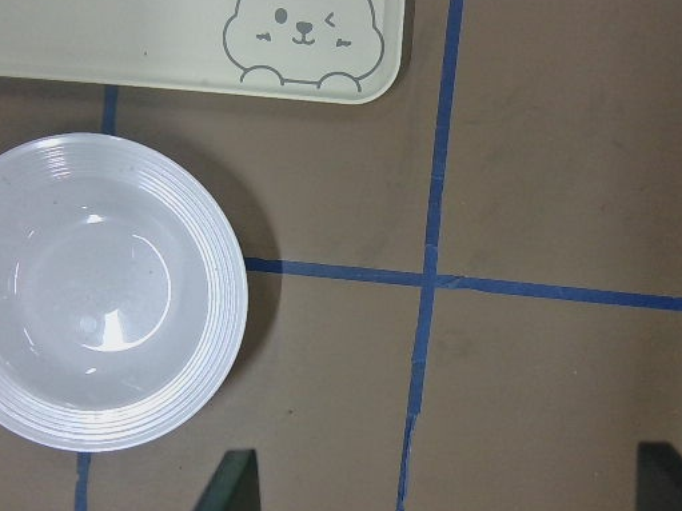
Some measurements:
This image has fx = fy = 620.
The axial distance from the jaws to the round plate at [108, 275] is 0.298 m.
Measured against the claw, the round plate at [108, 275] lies left.
